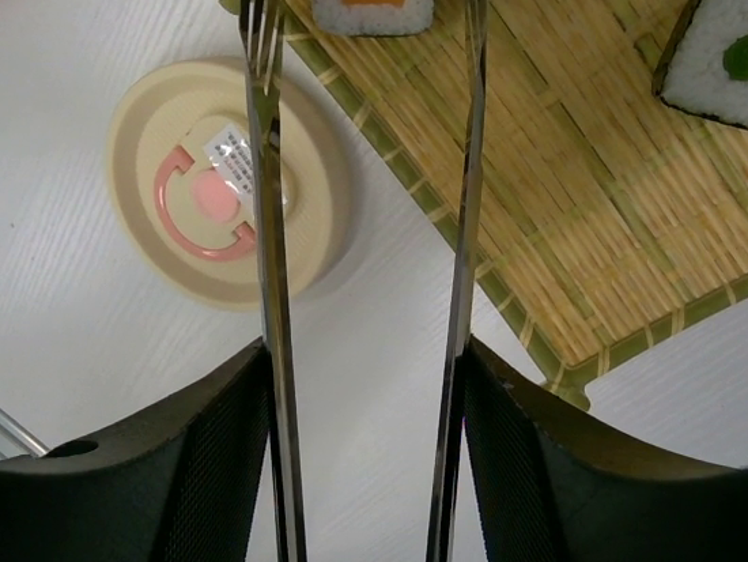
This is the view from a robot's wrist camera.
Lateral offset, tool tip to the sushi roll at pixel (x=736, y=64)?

right 0.111 m

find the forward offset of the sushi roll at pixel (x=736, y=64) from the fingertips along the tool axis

0.069 m

